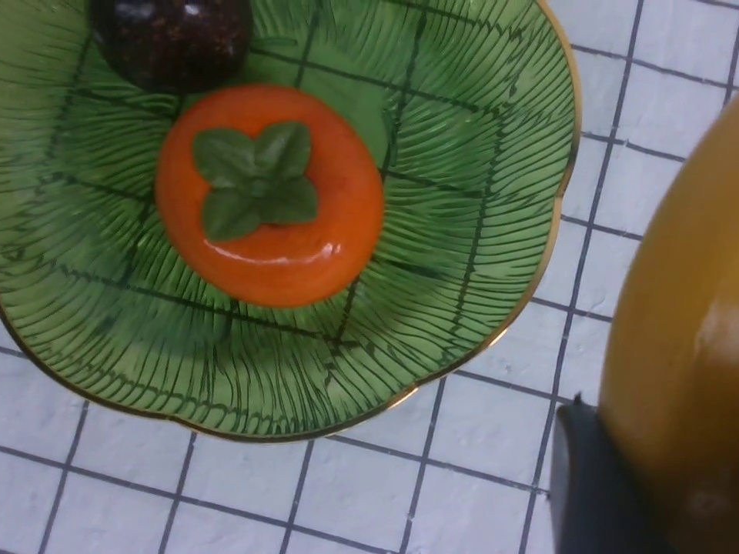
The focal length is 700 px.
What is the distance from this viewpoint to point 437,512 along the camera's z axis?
0.293 meters

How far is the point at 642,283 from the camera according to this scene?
88 millimetres

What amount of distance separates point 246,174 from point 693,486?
0.208m

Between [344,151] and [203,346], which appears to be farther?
[203,346]

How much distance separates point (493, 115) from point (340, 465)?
6.73 inches

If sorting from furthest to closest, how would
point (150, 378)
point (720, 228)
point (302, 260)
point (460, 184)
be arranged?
point (460, 184) → point (150, 378) → point (302, 260) → point (720, 228)

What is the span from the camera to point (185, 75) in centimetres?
29.2

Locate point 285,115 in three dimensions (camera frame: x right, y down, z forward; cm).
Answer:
(-3.2, -6.2, 27.0)

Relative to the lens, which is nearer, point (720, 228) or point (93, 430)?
point (720, 228)

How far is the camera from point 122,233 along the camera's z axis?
0.320 m

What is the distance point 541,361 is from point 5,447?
233 millimetres

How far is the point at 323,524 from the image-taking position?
0.295 m

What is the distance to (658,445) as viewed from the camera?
0.275ft

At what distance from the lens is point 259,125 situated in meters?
0.266

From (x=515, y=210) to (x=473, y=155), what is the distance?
3.9cm

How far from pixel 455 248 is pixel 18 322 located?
0.585 feet

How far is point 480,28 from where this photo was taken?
316 millimetres

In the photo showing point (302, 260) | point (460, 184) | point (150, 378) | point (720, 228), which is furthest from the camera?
point (460, 184)

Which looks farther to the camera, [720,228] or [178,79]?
[178,79]

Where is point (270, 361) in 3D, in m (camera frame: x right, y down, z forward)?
(-0.043, 0.036, 0.304)

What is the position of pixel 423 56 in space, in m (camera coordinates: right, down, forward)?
(0.026, -0.104, 0.330)

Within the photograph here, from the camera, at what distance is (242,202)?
25.9 cm

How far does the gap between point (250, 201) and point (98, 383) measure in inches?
3.70
